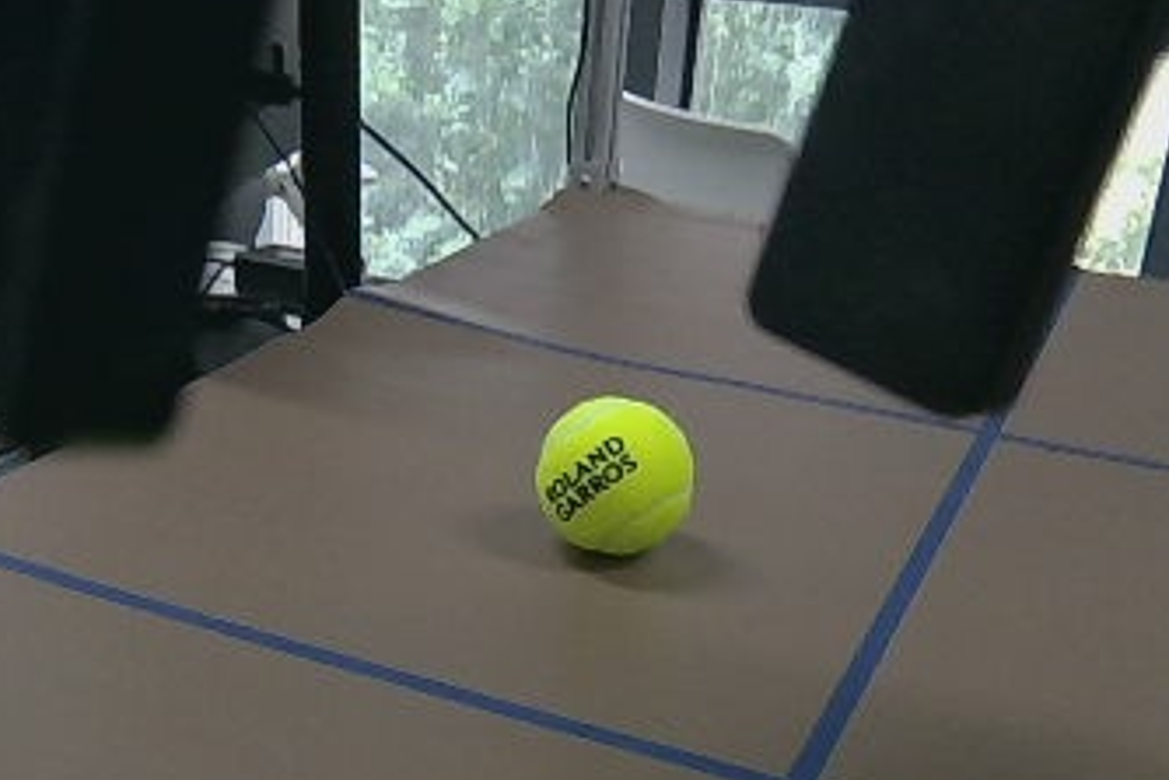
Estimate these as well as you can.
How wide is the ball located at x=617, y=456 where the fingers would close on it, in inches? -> about 2.7 inches
